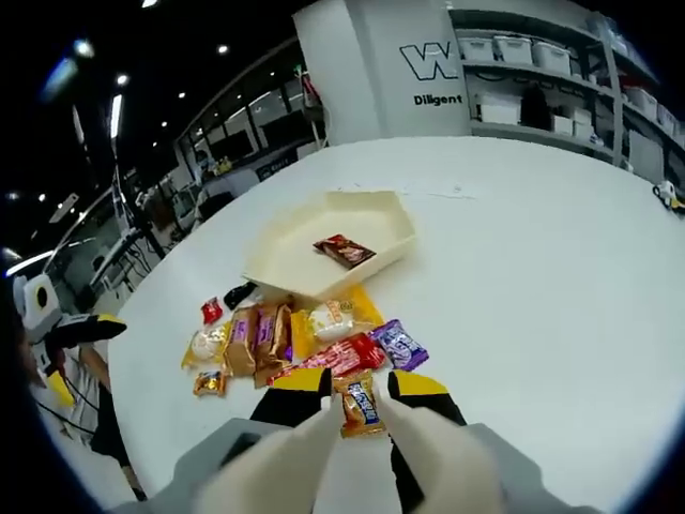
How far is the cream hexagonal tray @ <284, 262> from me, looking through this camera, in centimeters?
about 28 centimeters
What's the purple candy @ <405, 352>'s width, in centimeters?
about 2 centimeters
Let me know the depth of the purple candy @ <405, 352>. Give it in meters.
about 0.15 meters
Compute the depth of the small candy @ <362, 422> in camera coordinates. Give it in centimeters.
about 11 centimeters
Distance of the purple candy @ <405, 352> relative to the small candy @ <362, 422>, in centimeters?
about 6 centimeters
